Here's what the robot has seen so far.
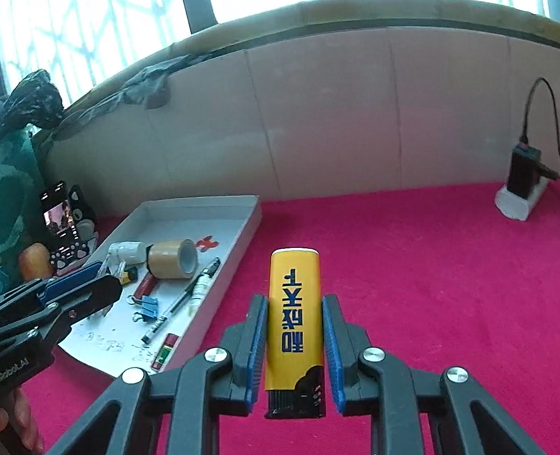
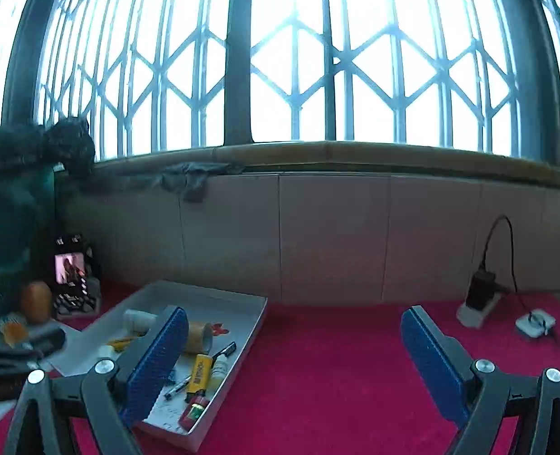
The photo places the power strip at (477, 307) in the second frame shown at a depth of thirty-eight centimetres.
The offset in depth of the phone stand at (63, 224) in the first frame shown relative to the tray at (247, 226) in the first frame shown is seven centimetres.
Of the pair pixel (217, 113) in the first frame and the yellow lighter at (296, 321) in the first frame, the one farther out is pixel (217, 113) in the first frame.
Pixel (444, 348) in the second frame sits seven centimetres from the camera.
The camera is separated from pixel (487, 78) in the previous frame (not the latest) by twenty-seven centimetres.
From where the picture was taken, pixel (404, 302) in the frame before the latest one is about twenty-five centimetres away.
